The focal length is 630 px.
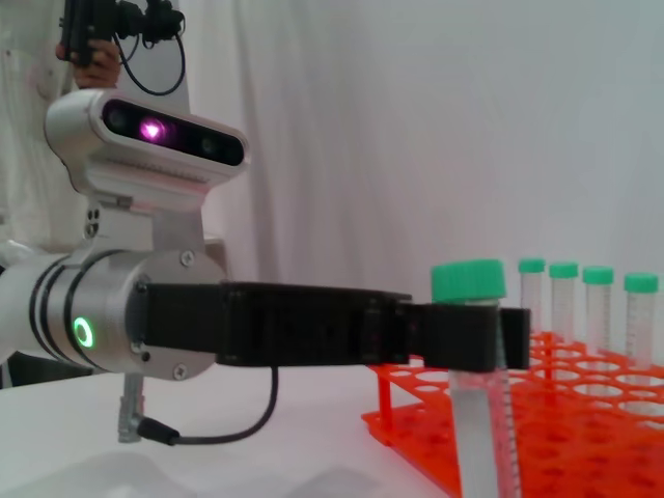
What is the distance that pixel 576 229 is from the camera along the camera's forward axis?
2.301 ft

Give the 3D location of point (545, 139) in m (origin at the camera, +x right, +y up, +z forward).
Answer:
(0.238, 0.128, 0.729)

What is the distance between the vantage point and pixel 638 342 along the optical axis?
1.530 ft

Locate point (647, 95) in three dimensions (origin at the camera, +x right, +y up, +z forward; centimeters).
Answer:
(29.2, 14.6, 60.1)

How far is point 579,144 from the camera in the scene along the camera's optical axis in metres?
0.685

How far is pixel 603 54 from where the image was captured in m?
0.645

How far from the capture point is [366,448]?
1.527ft

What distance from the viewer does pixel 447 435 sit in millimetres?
454

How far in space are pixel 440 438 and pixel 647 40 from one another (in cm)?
42.2

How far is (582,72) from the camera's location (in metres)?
0.672

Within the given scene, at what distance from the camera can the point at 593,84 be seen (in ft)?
2.166

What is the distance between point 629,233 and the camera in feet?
2.088

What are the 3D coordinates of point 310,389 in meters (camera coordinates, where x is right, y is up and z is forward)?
(-0.028, -0.135, 0.612)

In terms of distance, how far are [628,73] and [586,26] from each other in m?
0.077

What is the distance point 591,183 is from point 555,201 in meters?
0.057

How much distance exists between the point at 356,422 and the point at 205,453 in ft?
0.404

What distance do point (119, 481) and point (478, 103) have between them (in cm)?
61.5

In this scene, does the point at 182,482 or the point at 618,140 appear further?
the point at 618,140

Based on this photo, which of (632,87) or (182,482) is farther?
(632,87)

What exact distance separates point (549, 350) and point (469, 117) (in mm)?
403
